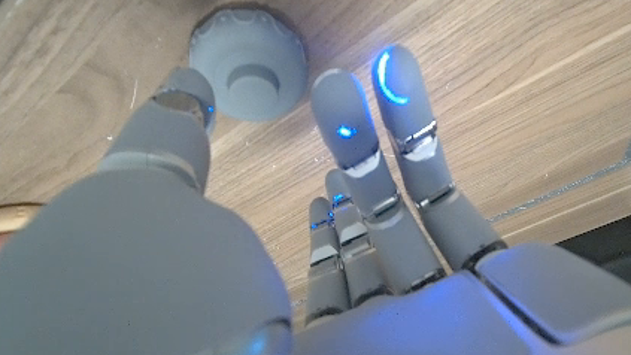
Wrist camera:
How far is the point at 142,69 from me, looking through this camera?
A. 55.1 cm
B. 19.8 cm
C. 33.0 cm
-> B
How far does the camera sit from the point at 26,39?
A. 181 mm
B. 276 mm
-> A
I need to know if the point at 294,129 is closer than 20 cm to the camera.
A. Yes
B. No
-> B
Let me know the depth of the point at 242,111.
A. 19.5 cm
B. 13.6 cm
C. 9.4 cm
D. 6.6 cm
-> A
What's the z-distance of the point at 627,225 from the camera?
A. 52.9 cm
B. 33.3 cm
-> A
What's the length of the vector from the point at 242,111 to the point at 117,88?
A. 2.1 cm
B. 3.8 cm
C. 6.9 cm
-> C
